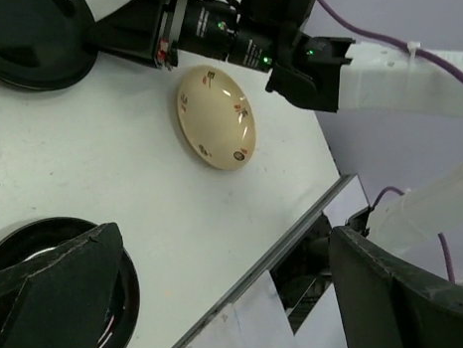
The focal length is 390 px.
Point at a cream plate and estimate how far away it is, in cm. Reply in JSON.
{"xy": [212, 105], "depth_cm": 56.1}
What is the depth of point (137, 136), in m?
0.455
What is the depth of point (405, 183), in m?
0.818
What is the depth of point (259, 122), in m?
0.643
